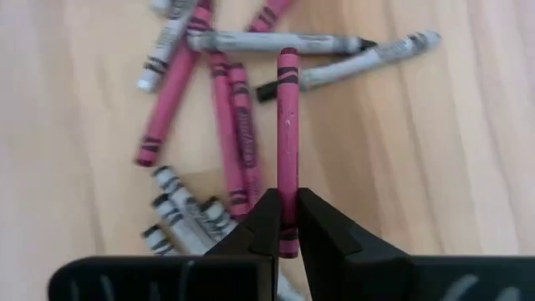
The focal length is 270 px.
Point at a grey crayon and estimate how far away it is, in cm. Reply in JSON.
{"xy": [212, 41], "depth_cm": 12.0}
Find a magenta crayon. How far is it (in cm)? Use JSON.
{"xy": [288, 59], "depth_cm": 10.3}
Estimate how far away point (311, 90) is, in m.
0.133
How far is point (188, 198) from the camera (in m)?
0.128
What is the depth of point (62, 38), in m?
0.136
